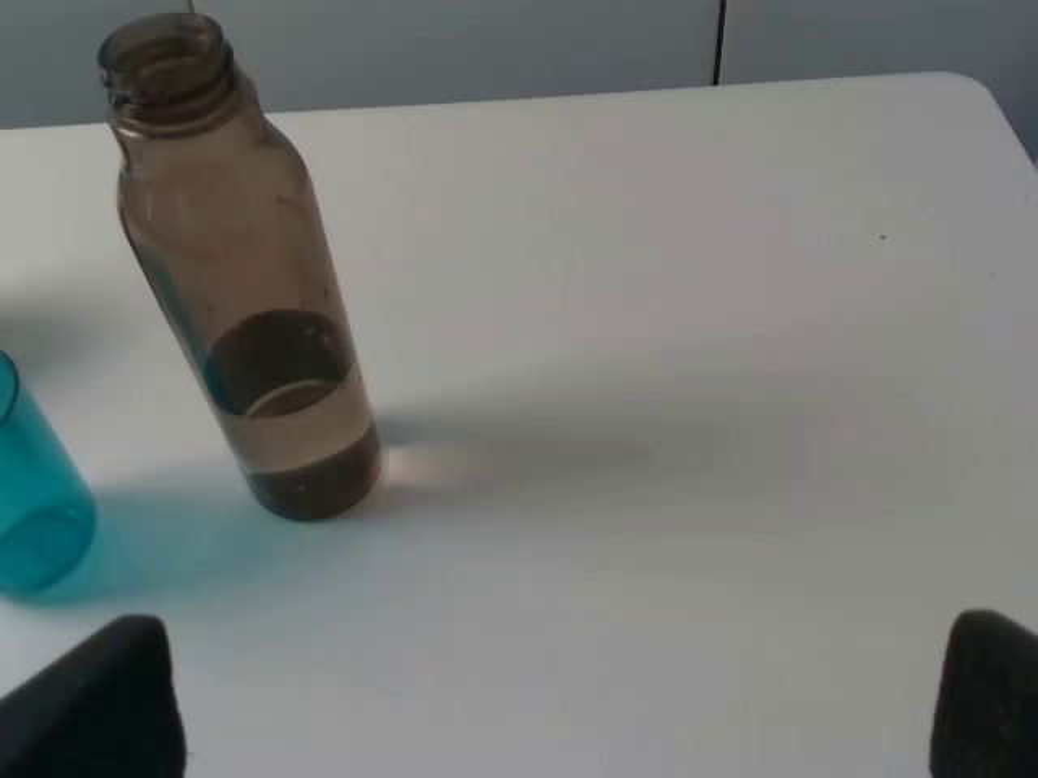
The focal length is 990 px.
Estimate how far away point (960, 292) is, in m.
0.510
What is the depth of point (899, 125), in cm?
60.0
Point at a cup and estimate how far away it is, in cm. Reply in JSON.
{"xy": [49, 517], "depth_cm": 40.3}
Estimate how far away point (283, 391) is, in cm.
37.9
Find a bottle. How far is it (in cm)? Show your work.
Pixel: (218, 203)
Opposite edges: (159, 303), (321, 227)
Apparent size = sqrt((321 - 159)**2 + (303 - 227)**2) = 179 px
True size ~ 6.1 cm
Distance = focal length * true size / apparent size = 990 * 6.1 / 179 = 33.7 cm
